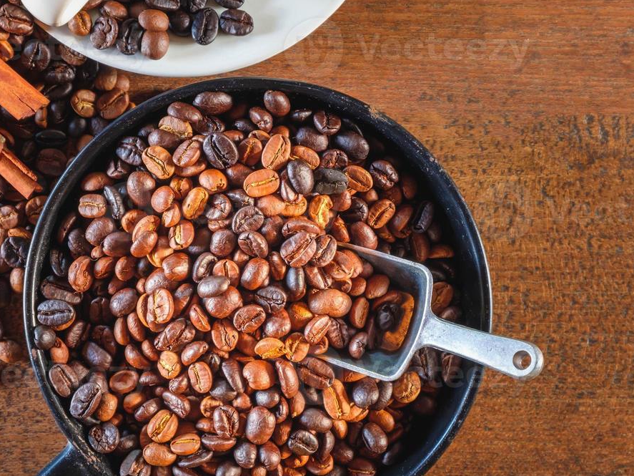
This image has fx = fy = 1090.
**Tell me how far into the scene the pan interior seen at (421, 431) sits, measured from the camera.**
33.0 cm

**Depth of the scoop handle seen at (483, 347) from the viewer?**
29.2 cm

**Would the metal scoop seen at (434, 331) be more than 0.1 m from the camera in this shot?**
yes

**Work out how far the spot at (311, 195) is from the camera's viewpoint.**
32.5 cm

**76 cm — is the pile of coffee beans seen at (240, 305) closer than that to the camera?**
yes

